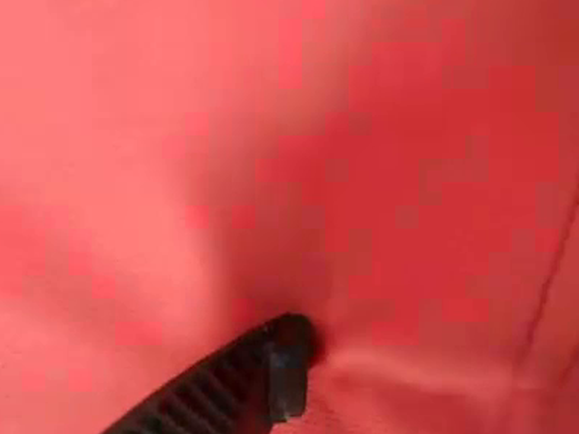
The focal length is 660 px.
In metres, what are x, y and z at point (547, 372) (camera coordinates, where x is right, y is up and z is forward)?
(0.046, -0.028, 0.114)

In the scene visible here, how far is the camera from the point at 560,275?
4.29 inches

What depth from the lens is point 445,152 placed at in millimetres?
110

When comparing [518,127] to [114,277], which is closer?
[518,127]

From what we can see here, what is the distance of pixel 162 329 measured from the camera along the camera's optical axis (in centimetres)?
13.7

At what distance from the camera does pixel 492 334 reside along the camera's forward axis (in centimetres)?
11.6

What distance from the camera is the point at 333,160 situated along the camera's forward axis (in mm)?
118

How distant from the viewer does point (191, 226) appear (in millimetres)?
129

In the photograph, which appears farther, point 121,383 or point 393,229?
point 121,383

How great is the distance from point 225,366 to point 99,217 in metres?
0.041

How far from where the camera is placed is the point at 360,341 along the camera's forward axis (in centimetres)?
12.5

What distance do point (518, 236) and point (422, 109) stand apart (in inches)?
1.07

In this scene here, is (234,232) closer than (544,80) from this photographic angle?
No

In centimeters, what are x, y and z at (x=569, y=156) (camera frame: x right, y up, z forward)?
(4.5, 1.0, 10.3)

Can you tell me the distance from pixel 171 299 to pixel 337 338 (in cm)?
3.5

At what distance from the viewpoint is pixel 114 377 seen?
0.142 m

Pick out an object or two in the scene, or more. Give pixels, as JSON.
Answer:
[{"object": "red shirt", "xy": [296, 99]}]
